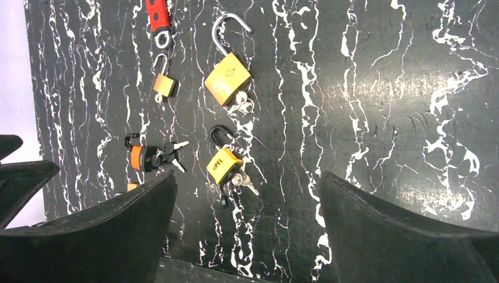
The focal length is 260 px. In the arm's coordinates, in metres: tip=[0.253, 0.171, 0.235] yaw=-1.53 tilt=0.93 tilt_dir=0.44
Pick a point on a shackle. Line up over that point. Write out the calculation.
Shackle: at (229, 15)
Spot straight below the gripper: (321, 151)
Error right in the image: about -0.139 m
Error up in the image: about 0.207 m
Image right, in the arm's axes = (cos(yaw), sin(yaw)) = (cos(-1.53), sin(-1.53)) = (0.041, -0.999)
Image up, in the arm's axes = (-sin(yaw), cos(yaw)) = (0.999, 0.041)
Move = error right * image right + error up * image up = -0.139 * (0.041, -0.999) + 0.207 * (0.999, 0.041) = (0.201, 0.147) m
Goal = tip + move = (0.253, 0.171) + (0.201, 0.147) = (0.454, 0.318) m
Length of the move = sqrt(0.201^2 + 0.147^2) = 0.249 m
Already lined up (within 0.02 m)? 0.249 >= 0.02, so no
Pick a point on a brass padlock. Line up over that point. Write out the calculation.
Brass padlock: at (163, 86)
Spot straight below the gripper: (321, 151)
Error right in the image: about -0.268 m
Error up in the image: about 0.107 m
Image right, in the arm's axes = (cos(yaw), sin(yaw)) = (cos(-1.53), sin(-1.53)) = (0.041, -0.999)
Image up, in the arm's axes = (-sin(yaw), cos(yaw)) = (0.999, 0.041)
Move = error right * image right + error up * image up = -0.268 * (0.041, -0.999) + 0.107 * (0.999, 0.041) = (0.096, 0.272) m
Goal = tip + move = (0.253, 0.171) + (0.096, 0.272) = (0.349, 0.443) m
Length of the move = sqrt(0.096^2 + 0.272^2) = 0.288 m
Already lined up (within 0.02 m)? 0.288 >= 0.02, so no
